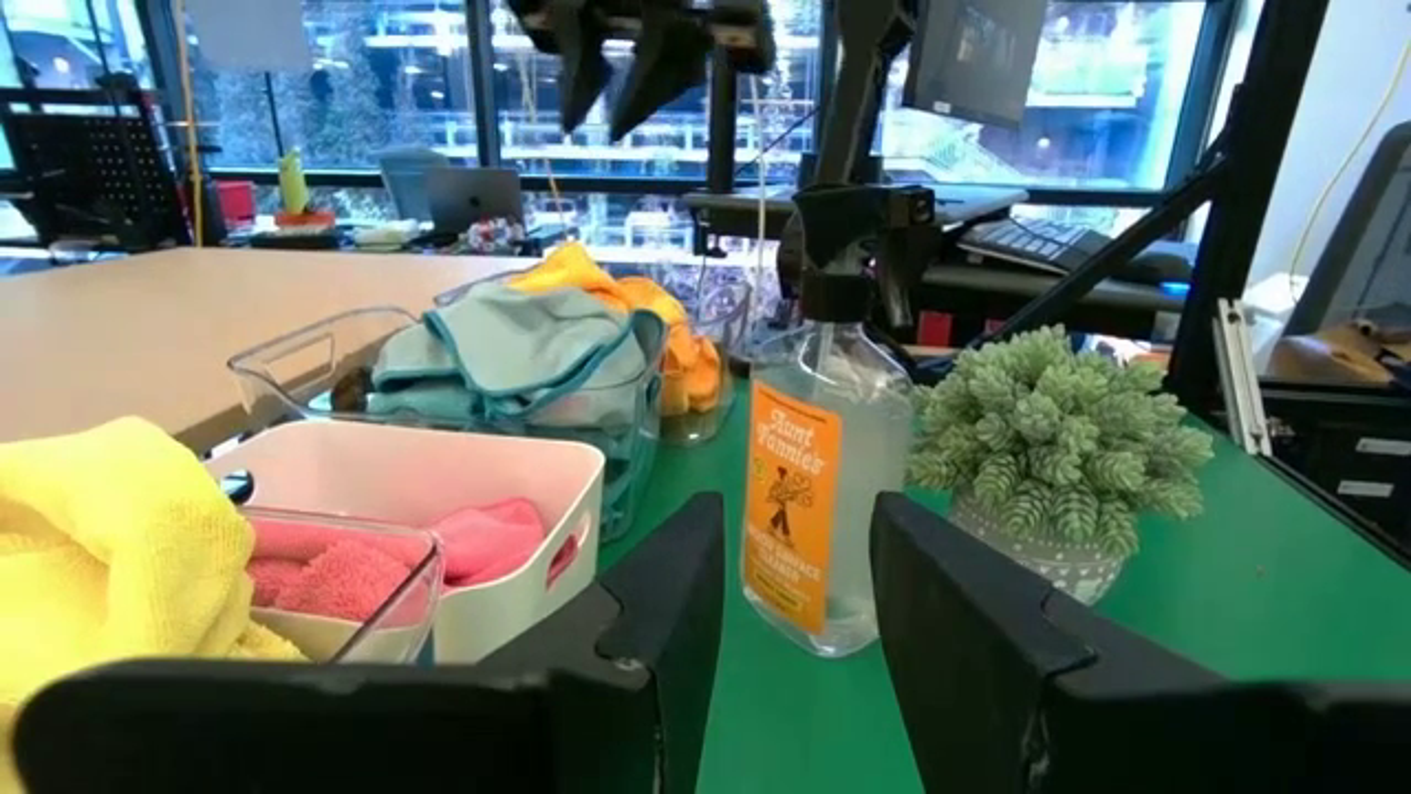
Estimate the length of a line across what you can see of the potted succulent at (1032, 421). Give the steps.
Real size ≈ 12.2 cm
Edge pixels: (971, 350), (1137, 542)
Apparent size = √((1137 - 971)² + (542 - 350)²) = 254 px
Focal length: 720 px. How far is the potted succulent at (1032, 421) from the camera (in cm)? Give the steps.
Distance from the camera = focal length × real size / apparent size = 720 × 12.2 / 254 = 34.6 cm
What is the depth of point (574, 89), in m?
0.449
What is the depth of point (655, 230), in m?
3.378
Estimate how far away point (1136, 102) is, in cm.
307.9
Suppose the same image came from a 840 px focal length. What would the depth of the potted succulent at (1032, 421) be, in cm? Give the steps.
Distance from the camera = focal length × real size / apparent size = 840 × 12.2 / 254 = 40.3 cm
